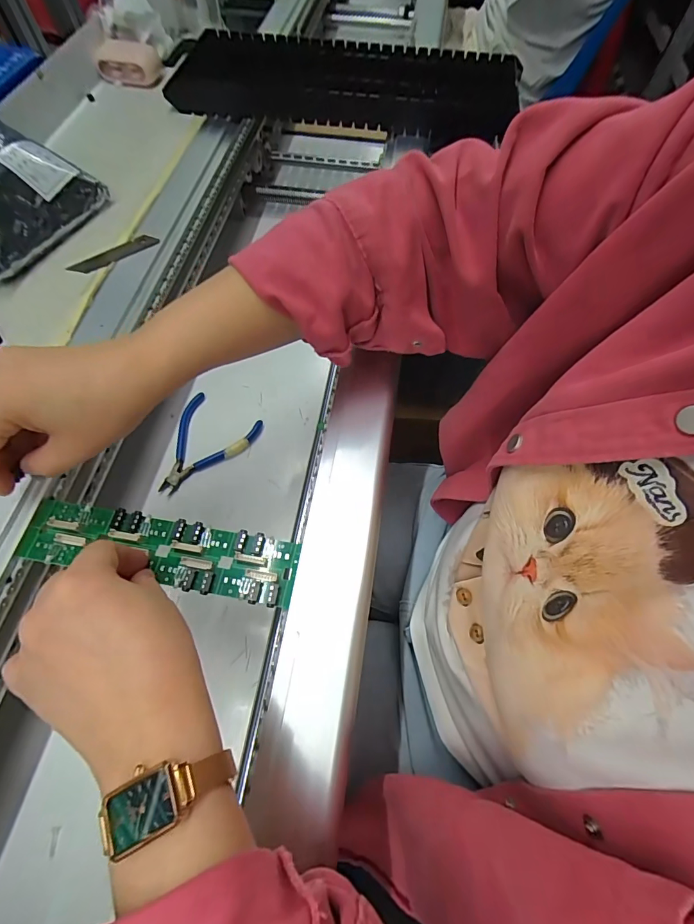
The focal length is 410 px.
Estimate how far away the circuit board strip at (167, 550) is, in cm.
27.4
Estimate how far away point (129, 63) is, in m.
0.493
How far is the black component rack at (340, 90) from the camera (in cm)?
49.6
